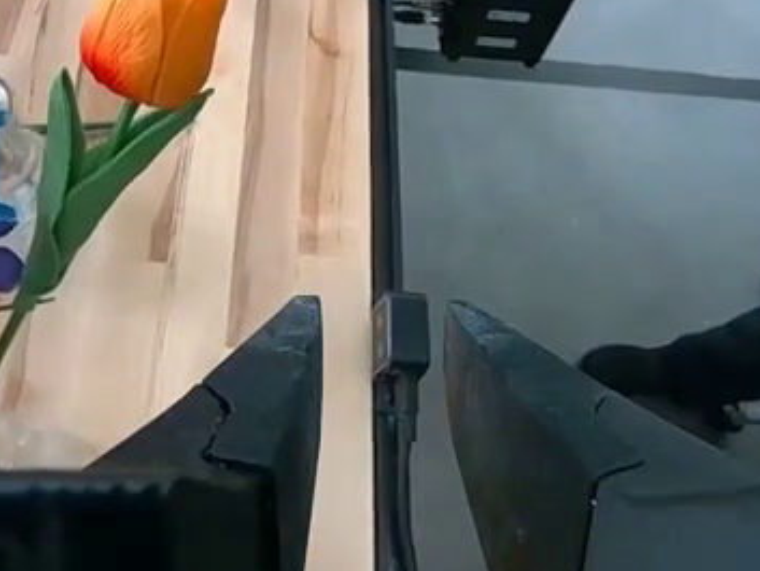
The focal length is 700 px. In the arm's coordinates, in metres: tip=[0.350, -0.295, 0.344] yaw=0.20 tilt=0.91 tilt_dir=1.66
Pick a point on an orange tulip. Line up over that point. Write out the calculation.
Orange tulip: pixel (147, 37)
Spot straight below the gripper: (268, 557)
Error right in the picture ~ -0.051 m
Error up in the picture ~ 0.086 m
Picture right, in the arm's axes = (cos(yaw), sin(yaw)) = (cos(0.20), sin(0.20)) = (0.980, 0.199)
Picture up, in the arm's axes = (-sin(yaw), cos(yaw)) = (-0.199, 0.980)
Move = error right * picture right + error up * picture up = -0.051 * (0.980, 0.199) + 0.086 * (-0.199, 0.980) = (-0.067, 0.074) m
Goal = tip + move = (0.350, -0.295) + (-0.067, 0.074) = (0.283, -0.221) m
Distance to move = sqrt((-0.067)**2 + 0.074**2) = 0.100 m
Lined up already (within 0.02 m)? 0.100 >= 0.02, so no
